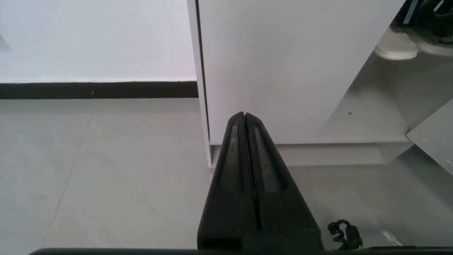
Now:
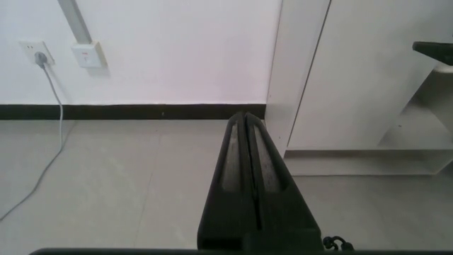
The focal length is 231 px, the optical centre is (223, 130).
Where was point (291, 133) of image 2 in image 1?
[206, 128]
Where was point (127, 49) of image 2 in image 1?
[18, 17]
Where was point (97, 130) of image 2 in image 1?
[17, 112]
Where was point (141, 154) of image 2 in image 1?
[63, 140]
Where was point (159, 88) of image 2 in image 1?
[77, 65]
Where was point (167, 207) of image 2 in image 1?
[82, 202]
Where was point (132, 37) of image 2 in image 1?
[17, 0]
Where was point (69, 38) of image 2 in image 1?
out of view
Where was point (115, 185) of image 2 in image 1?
[29, 178]
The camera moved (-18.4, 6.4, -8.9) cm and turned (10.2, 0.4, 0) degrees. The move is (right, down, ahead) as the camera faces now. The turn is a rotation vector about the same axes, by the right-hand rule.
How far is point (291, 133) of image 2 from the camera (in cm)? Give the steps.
Same point in image 1: (206, 128)
Lens distortion: small
With the camera's turn undone = (206, 128) rotated by (-10.2, -0.4, 0) degrees = (204, 170)
Parallax in x = 204 - 291 = -87 px
Pixels from centre = 204 - 223 = -19 px
Depth = (focal length * move right - pixels from centre * move ahead) / parallax = (231 * (-18.4) - (-19) * (-8.9)) / (-87) = (-4250.4 - 169.1) / (-87) = -4419.5 / (-87) = 50.8 cm
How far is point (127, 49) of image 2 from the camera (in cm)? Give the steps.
Same point in image 1: (18, 17)
Lens distortion: small
With the camera's turn undone = (18, 17) rotated by (-10.2, -0.4, 0) degrees = (29, 64)
Parallax in x = 29 - 127 = -98 px
Pixels from centre = 29 - 223 = -194 px
Depth = (focal length * move right - pixels from centre * move ahead) / parallax = (231 * (-18.4) - (-194) * (-8.9)) / (-98) = (-4250.4 - 1726.6) / (-98) = -5977 / (-98) = 61.0 cm
